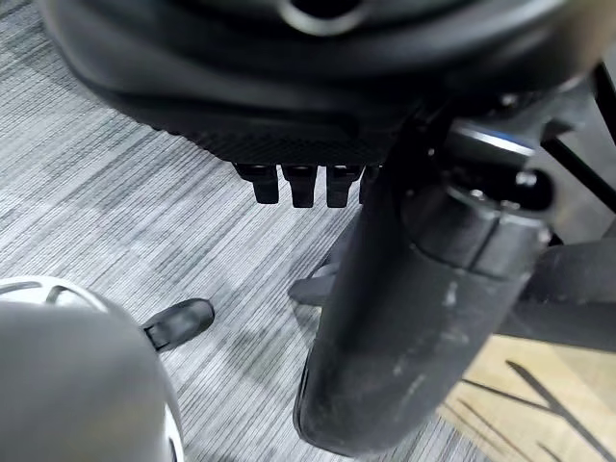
How far is point <583, 265> from me, looking through this camera?
1) 0.370 m 2) 0.137 m 3) 0.225 m 4) 0.607 m
2
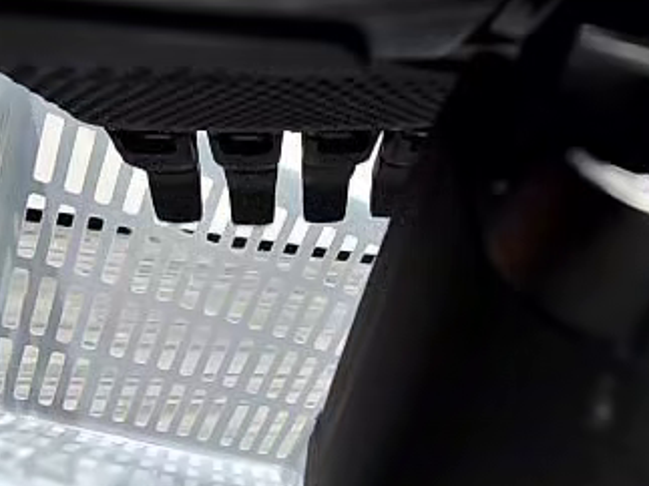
How far is point <326, 432> from me, looking through this camera?
1) 0.168 m 2) 0.079 m 3) 0.358 m 4) 0.037 m
2
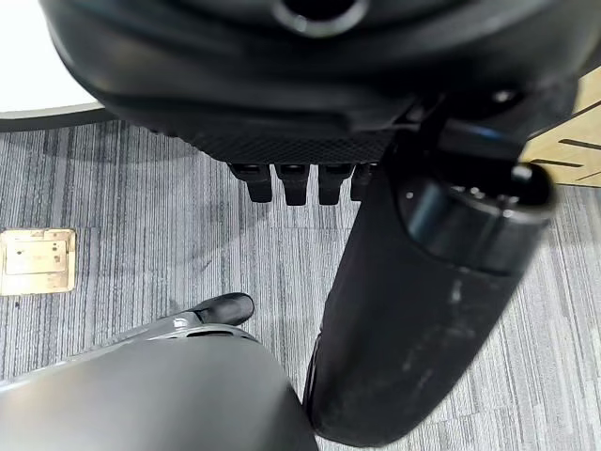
How far is point <34, 381> from me, looking through this camera?
1) 0.076 m 2) 0.028 m 3) 0.046 m
1
